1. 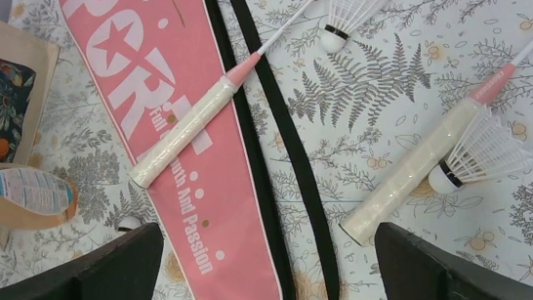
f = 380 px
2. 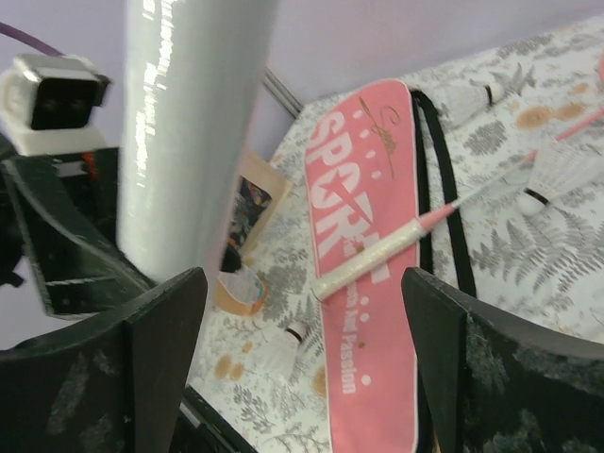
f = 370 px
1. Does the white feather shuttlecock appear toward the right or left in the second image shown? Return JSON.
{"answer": "right"}
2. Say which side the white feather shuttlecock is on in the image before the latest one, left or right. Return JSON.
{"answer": "right"}
